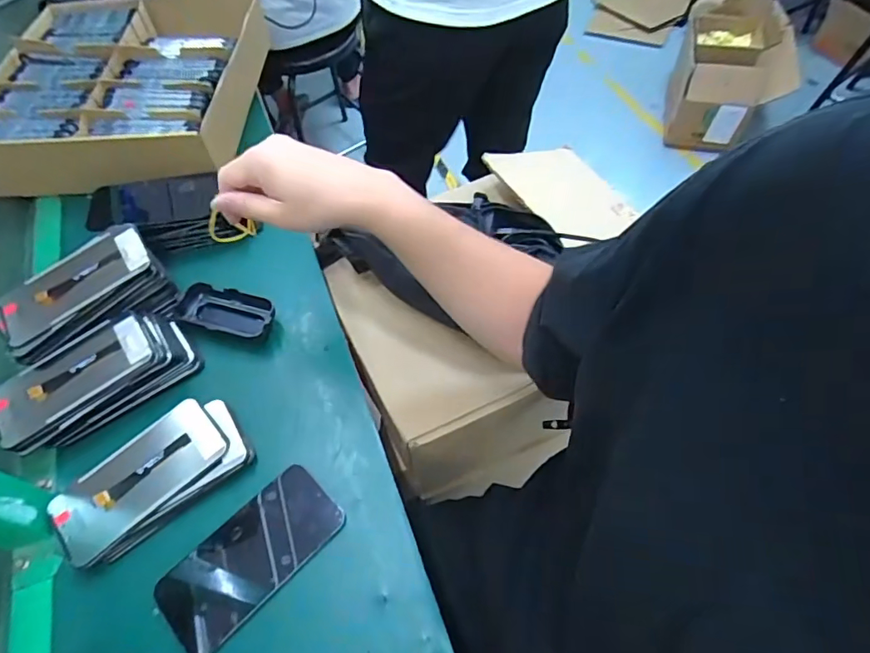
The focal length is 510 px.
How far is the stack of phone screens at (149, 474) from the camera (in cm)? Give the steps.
Endpoints: (61, 544), (233, 420)
True size ≈ 19.6 cm
Apparent size = √((233 − 61)² + (544 − 420)²) = 212 px
Depth = focal length × true size / apparent size = 510 × 19.6 / 212 = 47.2 cm
